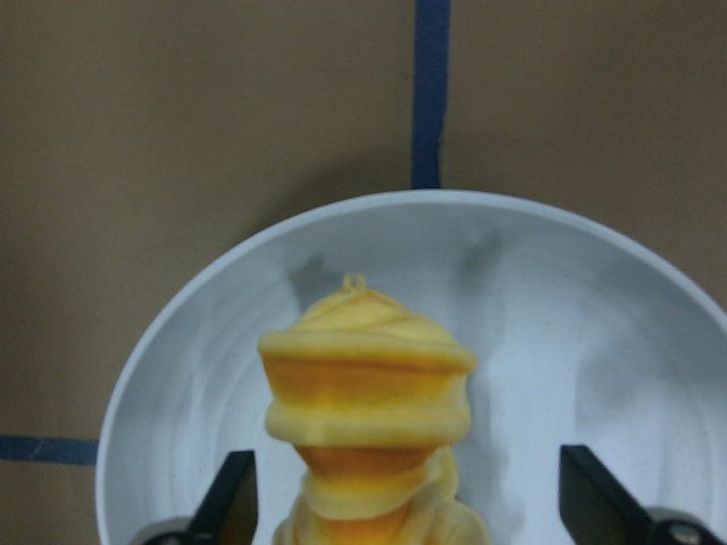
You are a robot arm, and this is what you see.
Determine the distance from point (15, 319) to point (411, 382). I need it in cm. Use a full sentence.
Measured in 3D, the distance from point (15, 319) to point (411, 382) is 14.8 cm.
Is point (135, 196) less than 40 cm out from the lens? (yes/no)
yes
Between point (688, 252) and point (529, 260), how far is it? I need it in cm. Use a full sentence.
A string stretched from point (529, 260) to point (688, 252) would measure 4.7 cm.
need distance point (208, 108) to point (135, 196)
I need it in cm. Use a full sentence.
Measured in 3D, the distance from point (208, 108) to point (135, 196) is 3.8 cm.
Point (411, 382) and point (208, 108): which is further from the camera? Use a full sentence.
Checking point (411, 382) against point (208, 108), the farther from the camera turns out to be point (208, 108).
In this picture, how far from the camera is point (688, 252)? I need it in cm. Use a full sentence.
Point (688, 252) sits 15.8 cm from the camera.
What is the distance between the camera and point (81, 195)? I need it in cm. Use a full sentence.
The depth of point (81, 195) is 17.6 cm.
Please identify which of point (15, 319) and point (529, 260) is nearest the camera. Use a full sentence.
In this photo, of point (15, 319) and point (529, 260), the one closer to the camera is point (529, 260).
